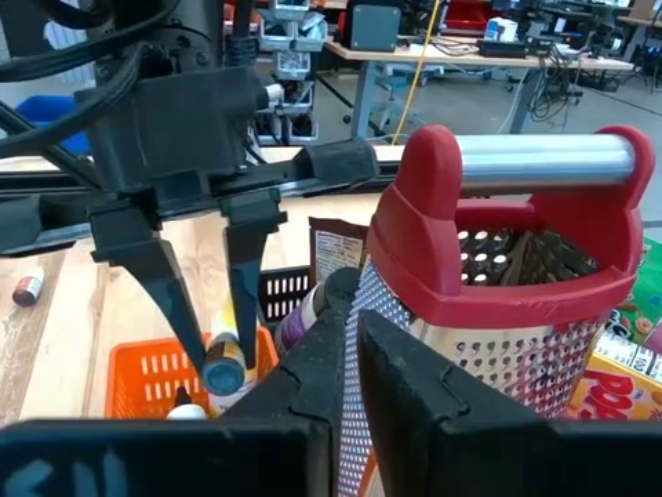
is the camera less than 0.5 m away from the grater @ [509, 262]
Yes
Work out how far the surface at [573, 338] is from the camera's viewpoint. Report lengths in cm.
20.7 cm
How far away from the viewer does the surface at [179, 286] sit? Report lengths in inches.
8.0 in
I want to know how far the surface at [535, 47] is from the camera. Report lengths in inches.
99.1 in
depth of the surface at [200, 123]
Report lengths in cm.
15.2 cm
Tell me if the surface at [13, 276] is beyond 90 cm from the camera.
No
